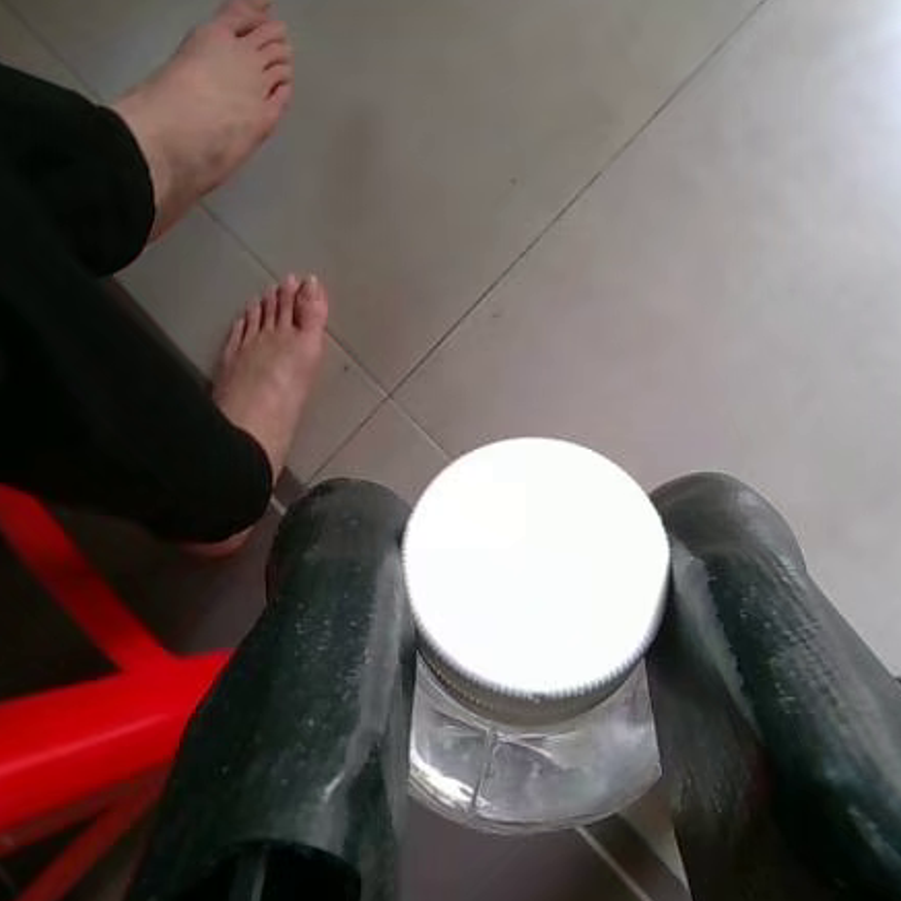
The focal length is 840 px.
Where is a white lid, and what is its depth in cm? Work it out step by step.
Location: (535, 545)
Opposite edges: (405, 572), (666, 572)
Span in pixels = 666 - 405 = 261 px
True span ≈ 2.6 cm
Depth = focal length * true span / span in pixels = 840 * 2.6 / 261 = 8.4 cm
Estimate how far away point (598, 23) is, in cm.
65.9
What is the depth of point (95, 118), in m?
0.448
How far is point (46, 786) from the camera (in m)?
0.426
